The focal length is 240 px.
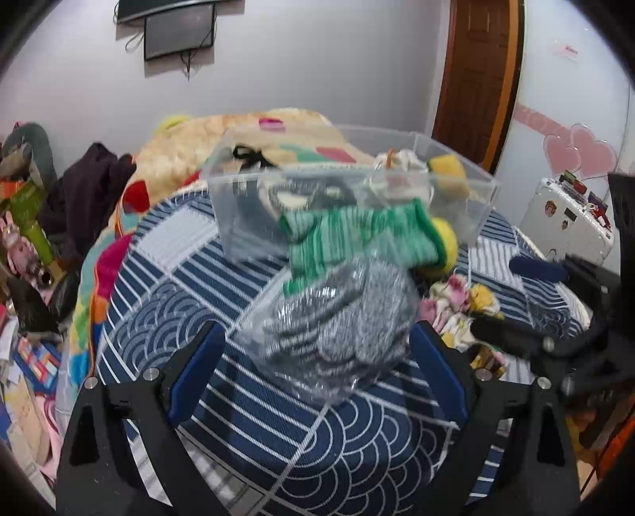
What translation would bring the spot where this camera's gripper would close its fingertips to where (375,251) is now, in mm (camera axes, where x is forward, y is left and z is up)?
(19, -36, 38)

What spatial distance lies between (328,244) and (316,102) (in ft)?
5.367

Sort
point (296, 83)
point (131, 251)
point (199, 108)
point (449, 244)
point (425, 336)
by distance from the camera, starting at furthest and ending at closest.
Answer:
point (296, 83) → point (199, 108) → point (131, 251) → point (449, 244) → point (425, 336)

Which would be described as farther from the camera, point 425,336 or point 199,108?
point 199,108

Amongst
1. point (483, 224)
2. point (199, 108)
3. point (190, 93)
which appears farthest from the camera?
point (199, 108)

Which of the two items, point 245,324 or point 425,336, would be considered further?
point 245,324

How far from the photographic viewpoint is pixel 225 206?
147 mm

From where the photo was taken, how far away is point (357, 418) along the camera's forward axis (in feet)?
0.347

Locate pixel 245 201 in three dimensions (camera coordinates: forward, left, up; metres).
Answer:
(0.148, 0.046, 0.035)

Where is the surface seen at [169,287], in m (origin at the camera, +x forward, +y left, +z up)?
(0.156, 0.111, -0.023)

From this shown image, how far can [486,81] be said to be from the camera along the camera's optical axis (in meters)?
1.197

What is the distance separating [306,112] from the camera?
2.567 ft

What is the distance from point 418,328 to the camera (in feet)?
0.326

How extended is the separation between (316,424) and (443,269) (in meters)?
0.136

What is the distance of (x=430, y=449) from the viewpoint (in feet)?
0.291

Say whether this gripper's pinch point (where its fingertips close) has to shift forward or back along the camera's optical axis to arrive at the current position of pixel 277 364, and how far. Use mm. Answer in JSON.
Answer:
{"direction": "back", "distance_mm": 20}

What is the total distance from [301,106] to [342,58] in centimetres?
46.5

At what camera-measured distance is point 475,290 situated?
0.155m

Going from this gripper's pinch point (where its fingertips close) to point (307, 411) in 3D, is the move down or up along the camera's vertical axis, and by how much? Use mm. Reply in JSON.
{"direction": "down", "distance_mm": 45}

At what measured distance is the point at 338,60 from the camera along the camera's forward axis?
4.082 feet

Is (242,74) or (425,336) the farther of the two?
(242,74)

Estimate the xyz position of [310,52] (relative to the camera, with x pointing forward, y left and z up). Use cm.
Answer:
(114.1, 4.7, 129.3)

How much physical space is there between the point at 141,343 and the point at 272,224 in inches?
4.84

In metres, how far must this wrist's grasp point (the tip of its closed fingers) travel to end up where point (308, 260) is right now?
0.038

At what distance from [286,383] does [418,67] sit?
91.64 inches

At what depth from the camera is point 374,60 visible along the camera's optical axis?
132.4 cm

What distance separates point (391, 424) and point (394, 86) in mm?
2130
